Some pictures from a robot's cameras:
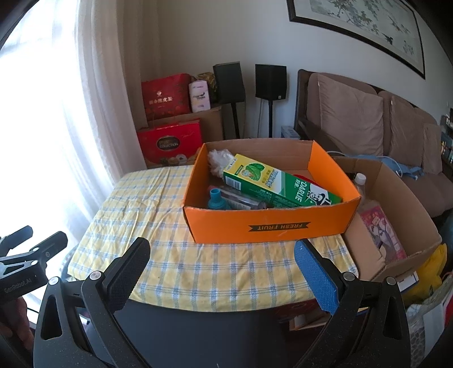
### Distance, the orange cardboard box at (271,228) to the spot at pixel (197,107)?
About 0.756 m.

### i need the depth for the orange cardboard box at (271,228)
About 0.262 m.

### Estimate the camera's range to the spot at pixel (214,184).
About 0.442 m.

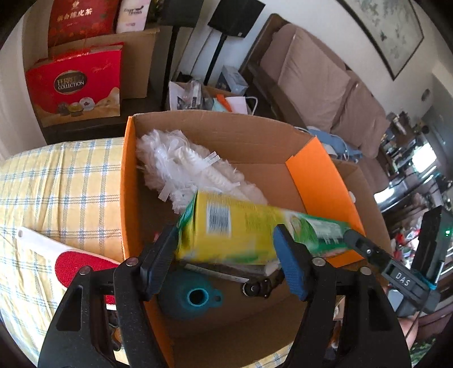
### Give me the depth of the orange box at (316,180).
About 0.283 m.

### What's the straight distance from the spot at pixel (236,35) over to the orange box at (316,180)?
About 0.716 m.

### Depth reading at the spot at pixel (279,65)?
About 0.694 m.

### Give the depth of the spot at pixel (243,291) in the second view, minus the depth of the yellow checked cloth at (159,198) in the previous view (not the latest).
-0.235 m.

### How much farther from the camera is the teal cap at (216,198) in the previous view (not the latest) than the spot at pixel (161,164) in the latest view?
0.148 m.

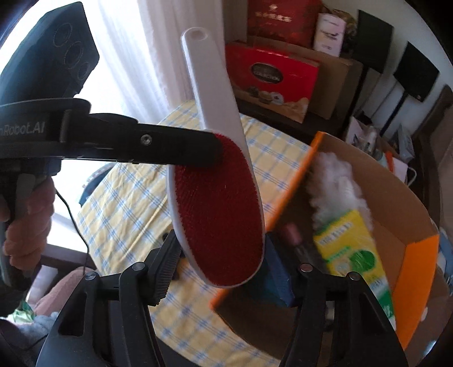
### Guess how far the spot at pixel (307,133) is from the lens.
About 0.535 m.

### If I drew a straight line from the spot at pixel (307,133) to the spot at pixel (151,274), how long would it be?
About 0.615 m.

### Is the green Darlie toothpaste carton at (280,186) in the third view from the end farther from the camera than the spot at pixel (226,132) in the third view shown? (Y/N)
Y.

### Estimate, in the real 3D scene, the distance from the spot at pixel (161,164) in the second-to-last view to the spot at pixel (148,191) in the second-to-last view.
About 0.076 m.

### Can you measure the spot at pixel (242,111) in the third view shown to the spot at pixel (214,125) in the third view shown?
About 0.549 m.

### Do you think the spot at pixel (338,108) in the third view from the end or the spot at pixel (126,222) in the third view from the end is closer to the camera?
The spot at pixel (126,222) in the third view from the end.

